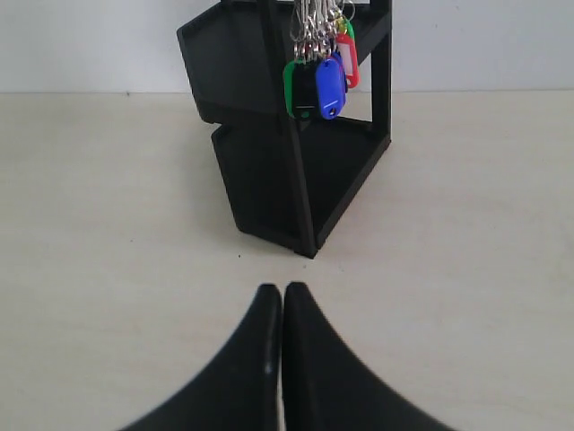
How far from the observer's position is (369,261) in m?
0.460

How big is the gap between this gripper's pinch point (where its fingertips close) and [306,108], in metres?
0.243

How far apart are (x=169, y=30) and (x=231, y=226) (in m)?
0.390

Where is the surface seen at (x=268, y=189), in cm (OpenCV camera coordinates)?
(-2.1, -1.0, 54.6)

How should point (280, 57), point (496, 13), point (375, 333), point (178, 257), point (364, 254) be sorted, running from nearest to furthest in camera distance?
point (280, 57)
point (375, 333)
point (364, 254)
point (178, 257)
point (496, 13)

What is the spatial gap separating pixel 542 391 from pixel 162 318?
1.116 ft

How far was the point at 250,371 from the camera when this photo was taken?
0.246 feet

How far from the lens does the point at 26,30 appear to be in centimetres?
81.3

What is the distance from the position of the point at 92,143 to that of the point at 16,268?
0.259 meters

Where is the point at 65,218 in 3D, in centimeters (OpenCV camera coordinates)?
(-29.5, 2.9, 59.5)

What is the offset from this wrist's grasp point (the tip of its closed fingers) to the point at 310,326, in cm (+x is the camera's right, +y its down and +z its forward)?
(0.6, -0.5, -2.8)

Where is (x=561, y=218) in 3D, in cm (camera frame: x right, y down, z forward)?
(28.5, 2.2, 46.1)

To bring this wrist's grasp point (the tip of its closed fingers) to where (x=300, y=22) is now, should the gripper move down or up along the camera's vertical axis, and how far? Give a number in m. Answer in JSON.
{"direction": "up", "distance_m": 0.153}

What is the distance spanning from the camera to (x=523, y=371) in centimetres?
35.6

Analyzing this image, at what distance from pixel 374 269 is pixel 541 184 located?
0.221 metres

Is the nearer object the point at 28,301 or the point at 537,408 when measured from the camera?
the point at 537,408

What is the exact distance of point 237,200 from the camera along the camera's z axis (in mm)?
538

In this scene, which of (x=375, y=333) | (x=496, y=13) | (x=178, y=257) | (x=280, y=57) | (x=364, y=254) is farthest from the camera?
(x=496, y=13)

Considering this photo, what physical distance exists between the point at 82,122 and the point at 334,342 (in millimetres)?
807

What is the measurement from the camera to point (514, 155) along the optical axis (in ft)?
1.781

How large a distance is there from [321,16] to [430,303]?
0.270 metres

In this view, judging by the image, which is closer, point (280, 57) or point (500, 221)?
point (280, 57)

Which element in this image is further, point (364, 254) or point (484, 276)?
point (364, 254)

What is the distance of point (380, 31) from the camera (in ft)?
1.509

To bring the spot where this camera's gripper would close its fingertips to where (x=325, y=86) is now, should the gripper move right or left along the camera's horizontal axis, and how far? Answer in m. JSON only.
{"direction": "right", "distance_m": 0.030}

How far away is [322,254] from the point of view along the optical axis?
0.477m

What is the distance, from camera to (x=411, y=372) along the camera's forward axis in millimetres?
370
